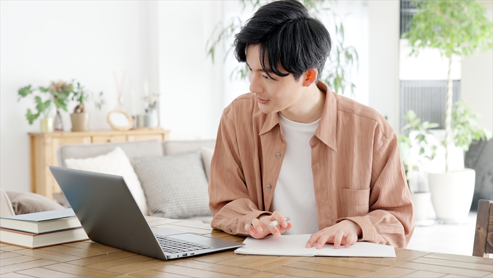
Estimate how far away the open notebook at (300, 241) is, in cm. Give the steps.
Edge pixels: (235, 249), (395, 251)
Real span: about 33.7 cm
Apparent span = sqrt((395 - 235)^2 + (251 - 249)^2) = 160 px
Focal length: about 550 px
Distance = focal length * real span / apparent span = 550 * 33.7 / 160 = 115.8 cm
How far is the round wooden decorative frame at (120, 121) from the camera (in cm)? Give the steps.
Edge pixels: (106, 119), (133, 119)
Real span: about 24.3 cm
Apparent span = 133 - 106 = 27 px
Distance = focal length * real span / apparent span = 550 * 24.3 / 27 = 495.0 cm
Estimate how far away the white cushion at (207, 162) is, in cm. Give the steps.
Edge pixels: (213, 149), (208, 181)
Real span: about 22.5 cm
Apparent span = sqrt((213 - 208)^2 + (181 - 149)^2) = 32 px
Distance = focal length * real span / apparent span = 550 * 22.5 / 32 = 386.7 cm
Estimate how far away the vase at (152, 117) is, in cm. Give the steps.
Edge pixels: (153, 109), (153, 127)
Real span: about 17.7 cm
Apparent span = 127 - 109 = 18 px
Distance = focal length * real span / apparent span = 550 * 17.7 / 18 = 540.8 cm
